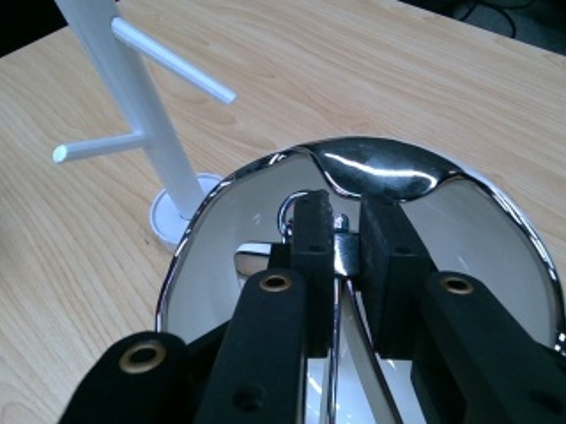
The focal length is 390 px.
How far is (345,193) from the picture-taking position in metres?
0.107

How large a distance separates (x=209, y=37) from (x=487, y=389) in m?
0.420

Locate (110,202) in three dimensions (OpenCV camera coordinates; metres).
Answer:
(-0.124, -0.007, 0.288)

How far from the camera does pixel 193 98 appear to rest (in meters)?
0.346

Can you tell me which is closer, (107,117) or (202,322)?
(202,322)

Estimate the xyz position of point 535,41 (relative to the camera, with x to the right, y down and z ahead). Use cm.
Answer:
(91.4, -62.0, 131.7)

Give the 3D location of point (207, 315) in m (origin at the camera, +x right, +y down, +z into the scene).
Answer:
(-0.029, 0.040, 0.152)

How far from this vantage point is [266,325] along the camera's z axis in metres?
0.061

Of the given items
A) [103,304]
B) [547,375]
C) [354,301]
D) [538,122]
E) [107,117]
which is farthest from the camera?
[107,117]

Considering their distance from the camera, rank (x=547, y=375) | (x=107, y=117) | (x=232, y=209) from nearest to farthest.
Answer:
(x=547, y=375)
(x=232, y=209)
(x=107, y=117)

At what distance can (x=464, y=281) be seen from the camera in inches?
2.78

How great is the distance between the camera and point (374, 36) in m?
0.363

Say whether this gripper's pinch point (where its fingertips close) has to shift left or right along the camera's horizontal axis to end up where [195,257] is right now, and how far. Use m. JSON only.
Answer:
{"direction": "left", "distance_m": 0.051}

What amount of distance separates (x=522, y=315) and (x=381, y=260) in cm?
6.3

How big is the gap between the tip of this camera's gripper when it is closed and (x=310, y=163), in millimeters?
29

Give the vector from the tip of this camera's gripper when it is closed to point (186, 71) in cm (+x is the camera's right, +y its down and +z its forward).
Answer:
(-5.7, -6.4, 4.9)

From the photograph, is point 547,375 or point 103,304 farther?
point 103,304

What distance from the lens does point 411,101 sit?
0.304 m

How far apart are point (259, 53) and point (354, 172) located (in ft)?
0.999

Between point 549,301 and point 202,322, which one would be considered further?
point 202,322

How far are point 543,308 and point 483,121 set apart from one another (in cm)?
21.9

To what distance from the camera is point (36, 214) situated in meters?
0.292

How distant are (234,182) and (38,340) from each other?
0.177 metres

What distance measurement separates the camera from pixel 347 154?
0.114 metres

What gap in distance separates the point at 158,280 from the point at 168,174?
70 mm

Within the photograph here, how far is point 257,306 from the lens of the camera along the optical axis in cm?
6.6

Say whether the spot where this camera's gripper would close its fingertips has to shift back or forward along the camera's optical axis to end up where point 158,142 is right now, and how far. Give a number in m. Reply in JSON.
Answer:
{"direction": "forward", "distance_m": 0.087}
